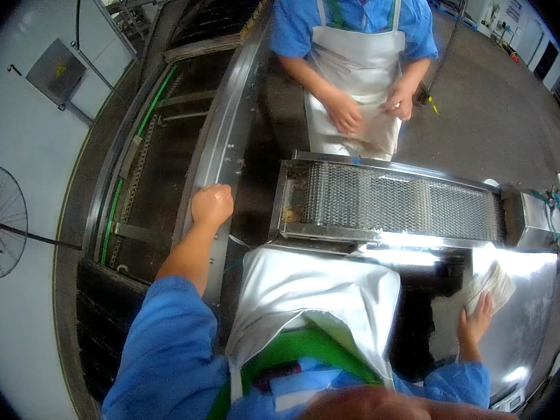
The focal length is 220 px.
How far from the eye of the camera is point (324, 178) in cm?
51.6

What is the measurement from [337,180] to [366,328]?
0.385m

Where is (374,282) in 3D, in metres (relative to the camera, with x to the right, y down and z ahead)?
(0.272, 0.207, 0.552)

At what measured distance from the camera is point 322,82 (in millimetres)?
527

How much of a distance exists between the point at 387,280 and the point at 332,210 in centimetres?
29.8

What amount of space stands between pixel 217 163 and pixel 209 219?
0.509 ft

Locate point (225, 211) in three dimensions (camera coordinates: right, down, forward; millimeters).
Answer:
(-118, 3, 457)

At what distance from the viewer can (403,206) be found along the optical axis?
0.464 m

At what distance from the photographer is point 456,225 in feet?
1.398

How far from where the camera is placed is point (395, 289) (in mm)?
553

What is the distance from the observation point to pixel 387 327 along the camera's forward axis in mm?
459

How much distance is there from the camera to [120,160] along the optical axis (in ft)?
1.854

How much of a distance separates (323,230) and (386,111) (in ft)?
1.180

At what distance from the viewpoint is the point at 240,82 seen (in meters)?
0.566

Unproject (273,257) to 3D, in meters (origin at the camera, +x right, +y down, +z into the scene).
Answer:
(-0.020, 0.139, 0.624)

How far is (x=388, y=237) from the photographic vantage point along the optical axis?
0.458 metres
